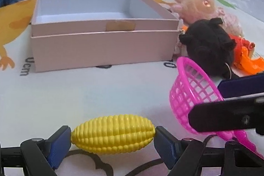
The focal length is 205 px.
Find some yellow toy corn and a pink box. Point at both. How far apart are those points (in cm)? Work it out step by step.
Yellow toy corn: pixel (113, 134), depth ≈ 13.1 cm
Pink box: pixel (102, 31), depth ≈ 24.5 cm
Offset in the image plane ≈ 9.5 cm
Depth offset = 24.5 - 13.1 = 11.4 cm
Straight-line distance = sqrt(offset in the image plane^2 + depth offset^2) = sqrt(9.5^2 + 11.4^2) = 14.8 cm
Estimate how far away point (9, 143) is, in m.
0.169
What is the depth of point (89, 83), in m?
0.248
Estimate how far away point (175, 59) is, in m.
0.310
